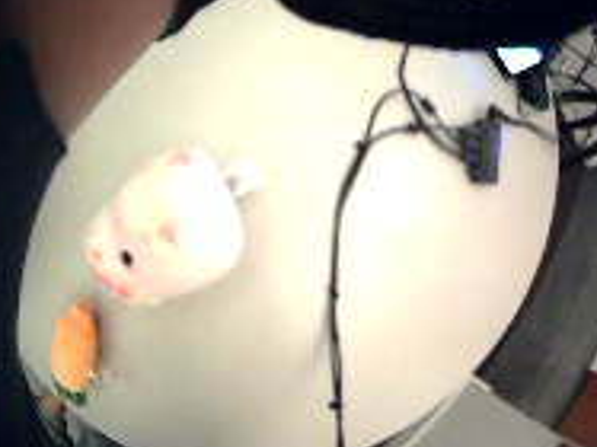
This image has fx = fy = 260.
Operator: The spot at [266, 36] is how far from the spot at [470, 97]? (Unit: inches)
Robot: 11.8 in.
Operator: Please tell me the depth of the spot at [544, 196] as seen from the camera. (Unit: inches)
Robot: 12.4 in.
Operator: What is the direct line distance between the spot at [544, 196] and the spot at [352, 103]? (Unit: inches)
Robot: 15.0 in.
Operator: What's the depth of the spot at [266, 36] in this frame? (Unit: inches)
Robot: 9.9 in.
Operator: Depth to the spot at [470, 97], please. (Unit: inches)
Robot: 11.6 in.
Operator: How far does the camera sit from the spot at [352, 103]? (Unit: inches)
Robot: 10.6 in.
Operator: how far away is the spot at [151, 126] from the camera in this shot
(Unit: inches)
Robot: 9.9 in.
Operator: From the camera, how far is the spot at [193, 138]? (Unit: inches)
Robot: 10.1 in.
